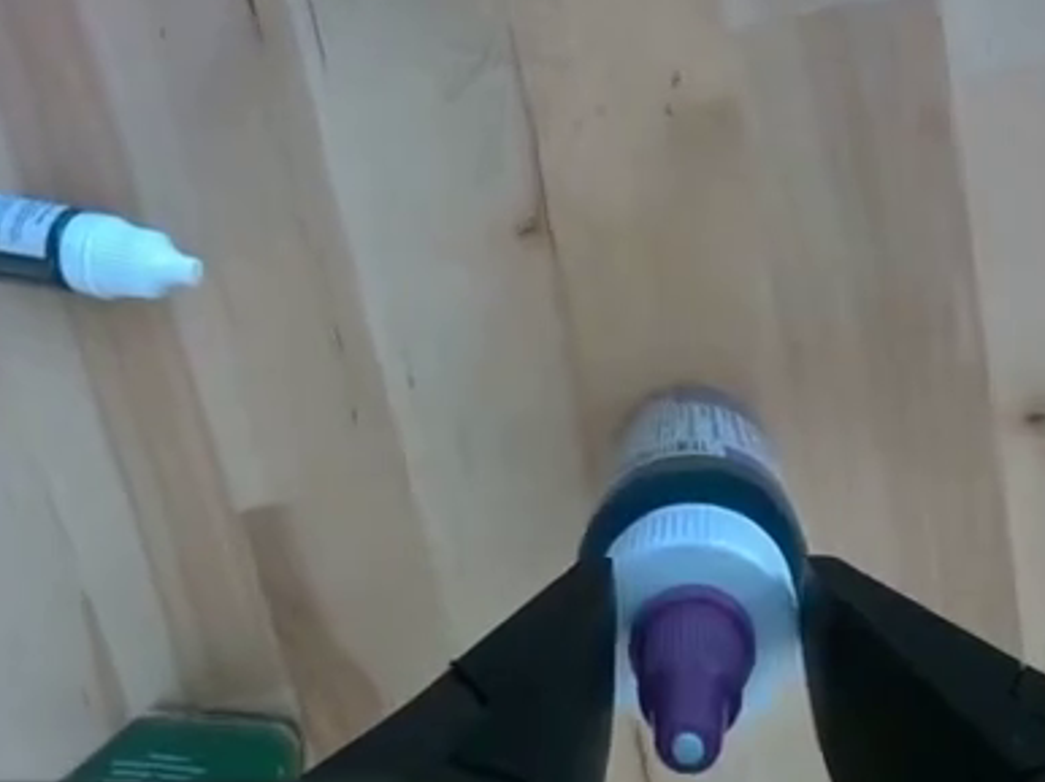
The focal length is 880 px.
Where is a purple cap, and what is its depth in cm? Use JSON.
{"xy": [680, 683], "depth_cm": 9.4}
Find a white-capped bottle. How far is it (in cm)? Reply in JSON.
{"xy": [66, 244], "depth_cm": 17.9}
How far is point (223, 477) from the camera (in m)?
0.208
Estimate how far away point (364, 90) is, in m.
0.187
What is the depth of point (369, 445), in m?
0.204
